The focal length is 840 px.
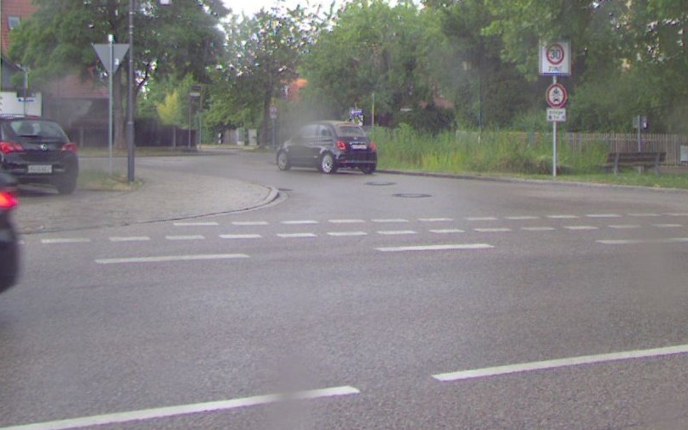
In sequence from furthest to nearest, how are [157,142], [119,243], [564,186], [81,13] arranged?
[157,142], [81,13], [564,186], [119,243]

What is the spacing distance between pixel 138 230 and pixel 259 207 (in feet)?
9.52

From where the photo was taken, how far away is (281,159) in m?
25.4

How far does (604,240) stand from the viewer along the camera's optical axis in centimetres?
993

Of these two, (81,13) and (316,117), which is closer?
(81,13)

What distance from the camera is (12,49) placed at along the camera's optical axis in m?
38.8

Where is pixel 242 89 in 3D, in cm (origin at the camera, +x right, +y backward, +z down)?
(-575, -4643, -678)

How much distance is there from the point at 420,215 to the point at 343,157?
462 inches

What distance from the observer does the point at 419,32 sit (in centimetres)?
5189

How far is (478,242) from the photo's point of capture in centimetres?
942

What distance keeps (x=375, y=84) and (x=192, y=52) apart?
21689mm

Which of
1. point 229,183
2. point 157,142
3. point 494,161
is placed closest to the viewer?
point 229,183

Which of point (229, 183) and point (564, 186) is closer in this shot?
point (229, 183)

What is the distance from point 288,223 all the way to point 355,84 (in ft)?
150

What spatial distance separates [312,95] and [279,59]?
5.75 m

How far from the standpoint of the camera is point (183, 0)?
38109 mm

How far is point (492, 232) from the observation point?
10.3 meters

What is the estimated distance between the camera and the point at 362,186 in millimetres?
16821

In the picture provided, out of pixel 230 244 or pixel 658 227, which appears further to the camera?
pixel 658 227

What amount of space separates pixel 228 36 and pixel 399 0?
42.6 feet

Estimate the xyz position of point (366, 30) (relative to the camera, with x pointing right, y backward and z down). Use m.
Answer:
(1.51, -54.94, -11.78)

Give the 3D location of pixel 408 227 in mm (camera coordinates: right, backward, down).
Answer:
(781, -10488, 139)

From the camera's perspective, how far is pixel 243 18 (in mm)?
44291
